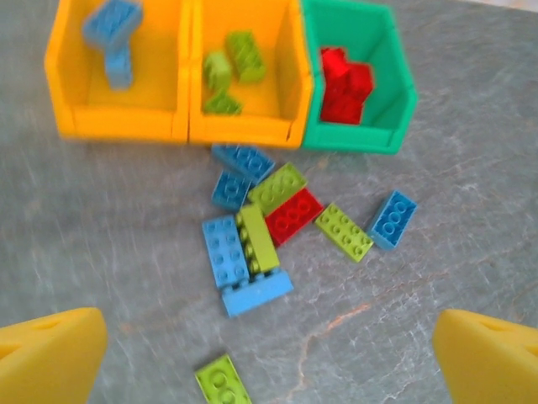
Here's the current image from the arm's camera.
With x increasing rightward in the image, would sorting the list [the red lego located at column 301, row 208, the long blue lego located at column 387, row 227] by descending x leave it unchanged?

no

If the gripper were directly over the small blue lego located at column 247, row 160 but should be over the lime brick located at column 346, row 235, which way should it shift to correct the error, left or right?

right

Compared with the spot now at the image centre, does the long blue lego located at column 387, row 227 slip out of the picture earlier or later when the camera turns right?

later

If I rotate the picture 270 degrees clockwise, is the gripper below or above the lime brick located at column 346, row 235?

below

